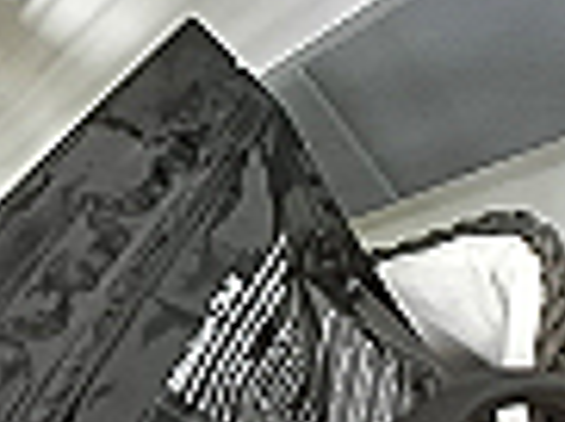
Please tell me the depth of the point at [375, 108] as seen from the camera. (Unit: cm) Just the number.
34.5
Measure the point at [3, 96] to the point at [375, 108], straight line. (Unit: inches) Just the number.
13.7
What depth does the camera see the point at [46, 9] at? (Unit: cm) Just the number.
41.8
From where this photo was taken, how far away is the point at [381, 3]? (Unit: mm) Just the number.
344
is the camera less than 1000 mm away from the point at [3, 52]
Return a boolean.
True
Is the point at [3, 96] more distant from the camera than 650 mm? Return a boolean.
False
